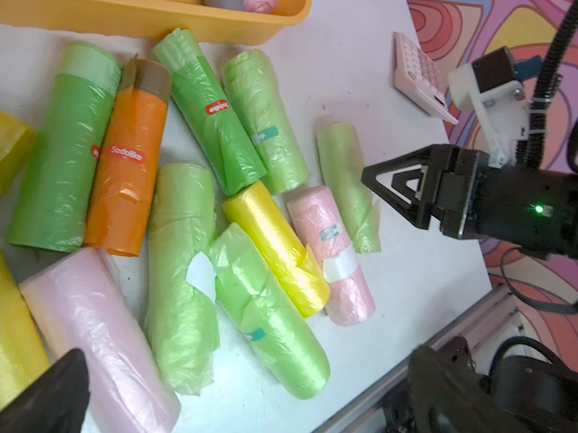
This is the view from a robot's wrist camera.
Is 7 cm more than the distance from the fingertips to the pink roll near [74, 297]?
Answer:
no
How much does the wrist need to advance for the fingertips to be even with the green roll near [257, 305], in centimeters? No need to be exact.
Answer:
14
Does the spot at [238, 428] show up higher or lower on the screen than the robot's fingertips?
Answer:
lower
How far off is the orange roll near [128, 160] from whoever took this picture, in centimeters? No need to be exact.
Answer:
24
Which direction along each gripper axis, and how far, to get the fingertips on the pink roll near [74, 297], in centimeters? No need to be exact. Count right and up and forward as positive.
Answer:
(-11, -6, +9)
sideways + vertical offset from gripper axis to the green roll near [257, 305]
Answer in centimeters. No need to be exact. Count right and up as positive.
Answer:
(+1, -12)
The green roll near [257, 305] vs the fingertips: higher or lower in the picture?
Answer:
higher
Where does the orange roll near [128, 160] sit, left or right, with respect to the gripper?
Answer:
left
